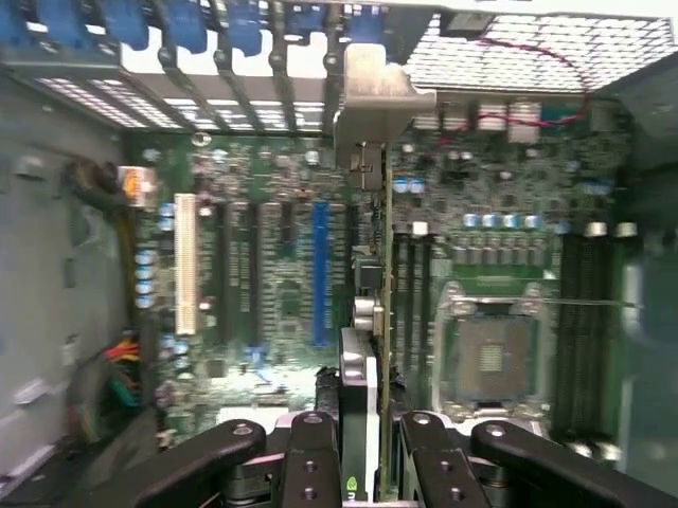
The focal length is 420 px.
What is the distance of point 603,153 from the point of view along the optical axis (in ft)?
0.900

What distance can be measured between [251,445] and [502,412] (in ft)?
0.765

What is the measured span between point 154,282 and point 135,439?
9.2cm

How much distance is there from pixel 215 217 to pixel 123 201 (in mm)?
57

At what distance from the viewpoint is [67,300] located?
204 millimetres

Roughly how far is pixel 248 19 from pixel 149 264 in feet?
0.563

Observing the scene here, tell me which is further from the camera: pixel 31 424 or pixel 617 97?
pixel 617 97

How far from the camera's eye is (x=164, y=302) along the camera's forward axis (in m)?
0.264

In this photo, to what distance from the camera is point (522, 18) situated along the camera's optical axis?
0.448 feet

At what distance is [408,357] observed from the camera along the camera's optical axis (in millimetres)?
275

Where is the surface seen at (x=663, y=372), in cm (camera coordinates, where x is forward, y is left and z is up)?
(25.1, -19.8, -6.9)

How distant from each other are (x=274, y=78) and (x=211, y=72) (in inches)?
0.97

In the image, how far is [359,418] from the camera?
0.423 feet

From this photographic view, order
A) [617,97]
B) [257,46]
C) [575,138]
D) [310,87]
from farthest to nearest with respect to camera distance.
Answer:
1. [575,138]
2. [617,97]
3. [310,87]
4. [257,46]

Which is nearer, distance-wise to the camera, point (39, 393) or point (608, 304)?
point (39, 393)

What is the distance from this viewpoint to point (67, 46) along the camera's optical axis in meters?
0.145

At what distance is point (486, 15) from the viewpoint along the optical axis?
0.123 m

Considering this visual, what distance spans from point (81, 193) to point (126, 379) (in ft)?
0.353

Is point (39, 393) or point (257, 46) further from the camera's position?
point (39, 393)

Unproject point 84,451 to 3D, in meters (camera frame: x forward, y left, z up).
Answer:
(0.192, 0.118, -0.090)

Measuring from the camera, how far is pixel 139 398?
0.808 ft

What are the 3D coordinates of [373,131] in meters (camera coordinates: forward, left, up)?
(0.131, -0.011, 0.040)

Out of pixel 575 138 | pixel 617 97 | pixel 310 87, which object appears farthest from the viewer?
pixel 575 138
